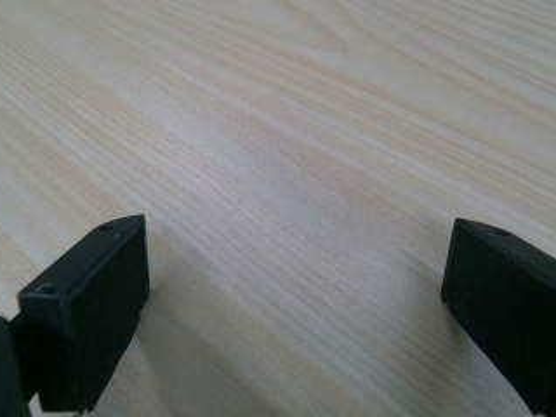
dist the surface at (127, 289) to the surface at (150, 240) (millimetres) ... 33
3D distance between the surface at (383, 249) and the surface at (214, 32) (millimetres) ... 110
nearer item, the surface at (214, 32) vs the surface at (383, 249) ... surface at (383, 249)
